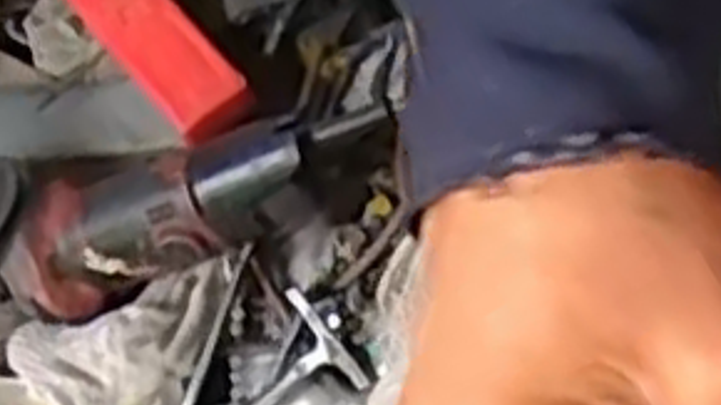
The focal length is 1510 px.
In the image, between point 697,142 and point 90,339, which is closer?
point 697,142

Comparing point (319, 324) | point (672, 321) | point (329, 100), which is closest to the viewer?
point (672, 321)

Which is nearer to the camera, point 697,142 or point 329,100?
point 697,142

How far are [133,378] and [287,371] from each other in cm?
8.0

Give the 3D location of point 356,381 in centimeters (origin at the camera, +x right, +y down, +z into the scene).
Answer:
(-0.2, 9.1, 76.3)

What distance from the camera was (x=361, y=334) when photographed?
0.773m

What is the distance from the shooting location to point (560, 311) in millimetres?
287

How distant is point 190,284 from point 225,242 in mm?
34

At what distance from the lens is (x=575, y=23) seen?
1.002ft

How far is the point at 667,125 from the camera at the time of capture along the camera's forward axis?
301mm

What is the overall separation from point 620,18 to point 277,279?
0.509 metres

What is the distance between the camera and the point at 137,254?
77.6 cm

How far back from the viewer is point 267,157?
72.6cm

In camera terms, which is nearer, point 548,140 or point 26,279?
point 548,140

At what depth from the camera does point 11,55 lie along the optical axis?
0.879 meters

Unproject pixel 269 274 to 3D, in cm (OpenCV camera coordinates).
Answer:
(-4.8, 3.8, 79.4)

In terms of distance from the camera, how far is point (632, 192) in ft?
0.959

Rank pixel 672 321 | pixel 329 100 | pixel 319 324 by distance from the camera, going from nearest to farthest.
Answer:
pixel 672 321, pixel 319 324, pixel 329 100

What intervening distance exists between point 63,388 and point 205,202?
0.396 ft

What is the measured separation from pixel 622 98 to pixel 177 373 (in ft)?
1.671

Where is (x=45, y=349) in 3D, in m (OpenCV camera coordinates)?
(-0.164, 0.076, 0.776)

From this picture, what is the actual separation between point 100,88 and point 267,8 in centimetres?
11.4

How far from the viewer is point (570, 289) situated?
287 millimetres
